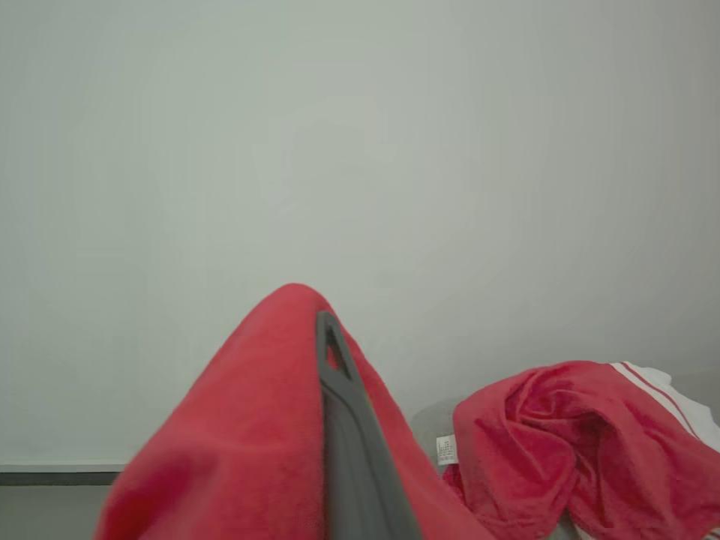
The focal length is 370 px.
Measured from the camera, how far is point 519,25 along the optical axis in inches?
21.67

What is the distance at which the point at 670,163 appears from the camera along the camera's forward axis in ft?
1.991

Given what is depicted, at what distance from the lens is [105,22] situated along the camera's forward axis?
512 mm

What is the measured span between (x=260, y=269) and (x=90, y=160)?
1.078ft

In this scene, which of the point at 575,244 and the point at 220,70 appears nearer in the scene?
the point at 220,70

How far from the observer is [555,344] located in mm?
688

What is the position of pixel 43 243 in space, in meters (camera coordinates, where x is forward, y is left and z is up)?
(0.593, 0.565, 0.051)

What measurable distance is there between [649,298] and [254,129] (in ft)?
2.337

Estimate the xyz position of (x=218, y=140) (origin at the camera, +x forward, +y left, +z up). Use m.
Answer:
(0.568, 0.222, 0.203)

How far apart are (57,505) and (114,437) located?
0.202 meters

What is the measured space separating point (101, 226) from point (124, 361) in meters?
0.266

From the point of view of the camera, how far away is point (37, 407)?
676mm

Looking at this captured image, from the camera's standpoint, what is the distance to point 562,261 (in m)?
0.645

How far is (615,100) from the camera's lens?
0.581 metres

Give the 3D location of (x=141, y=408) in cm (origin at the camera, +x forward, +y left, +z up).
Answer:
(68.8, 45.0, -28.4)

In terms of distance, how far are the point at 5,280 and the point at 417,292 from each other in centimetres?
76.3

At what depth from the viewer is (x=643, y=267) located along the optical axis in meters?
0.652

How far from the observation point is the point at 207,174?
0.580 m

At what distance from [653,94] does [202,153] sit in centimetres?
67.5

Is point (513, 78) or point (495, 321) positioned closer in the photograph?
point (513, 78)

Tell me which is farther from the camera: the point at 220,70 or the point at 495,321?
the point at 495,321
